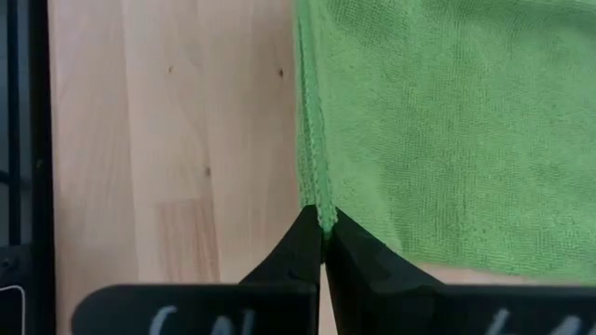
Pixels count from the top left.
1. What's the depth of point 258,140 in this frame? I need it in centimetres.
About 18.0 cm from the camera.
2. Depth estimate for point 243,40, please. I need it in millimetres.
Somewhere near 184 mm.
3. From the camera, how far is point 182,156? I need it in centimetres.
Estimated at 17.8 cm.
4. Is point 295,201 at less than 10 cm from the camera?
no
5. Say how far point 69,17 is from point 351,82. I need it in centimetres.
Estimated: 17.6 cm.
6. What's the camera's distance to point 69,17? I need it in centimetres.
That's 18.3 cm.
